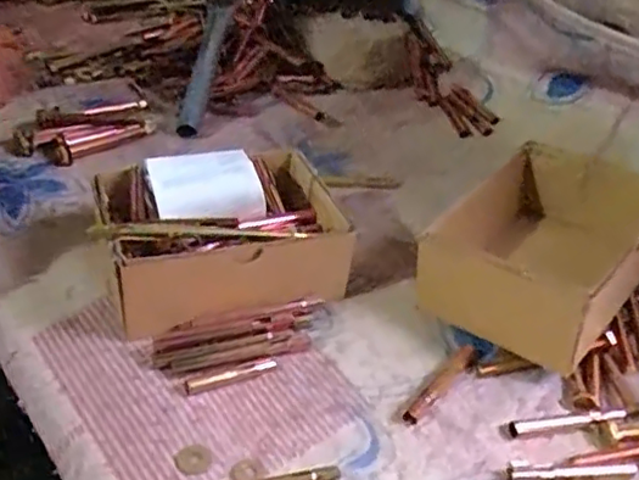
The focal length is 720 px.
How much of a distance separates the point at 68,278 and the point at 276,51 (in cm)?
41.3

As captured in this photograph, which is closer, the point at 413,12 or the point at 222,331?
the point at 222,331

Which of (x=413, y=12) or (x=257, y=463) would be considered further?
(x=413, y=12)

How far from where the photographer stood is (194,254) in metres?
0.51

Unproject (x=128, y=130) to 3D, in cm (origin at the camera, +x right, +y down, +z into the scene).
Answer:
(-19.8, -11.3, 74.0)

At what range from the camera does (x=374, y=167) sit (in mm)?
788

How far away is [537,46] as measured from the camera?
80.1cm

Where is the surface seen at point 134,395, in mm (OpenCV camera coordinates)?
(-128, 108, 495)

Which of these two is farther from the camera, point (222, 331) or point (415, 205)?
point (415, 205)

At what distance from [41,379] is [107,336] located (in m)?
0.06

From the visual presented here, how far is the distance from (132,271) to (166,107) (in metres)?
0.34

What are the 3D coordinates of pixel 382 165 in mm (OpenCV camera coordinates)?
(69, -82, 795)

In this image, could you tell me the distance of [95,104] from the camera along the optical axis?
0.77 m

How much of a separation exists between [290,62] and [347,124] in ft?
0.36

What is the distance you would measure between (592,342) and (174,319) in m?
0.31

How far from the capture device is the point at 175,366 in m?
0.51

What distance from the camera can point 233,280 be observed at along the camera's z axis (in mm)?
534

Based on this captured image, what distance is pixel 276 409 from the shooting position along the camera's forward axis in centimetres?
50.0

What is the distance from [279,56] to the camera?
86.6cm

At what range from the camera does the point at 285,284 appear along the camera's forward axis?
55.4cm

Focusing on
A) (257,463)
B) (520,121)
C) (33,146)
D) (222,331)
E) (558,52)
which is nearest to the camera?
(257,463)

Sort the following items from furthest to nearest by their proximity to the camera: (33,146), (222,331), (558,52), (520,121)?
1. (520,121)
2. (558,52)
3. (33,146)
4. (222,331)

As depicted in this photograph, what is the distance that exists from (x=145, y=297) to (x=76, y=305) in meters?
0.09
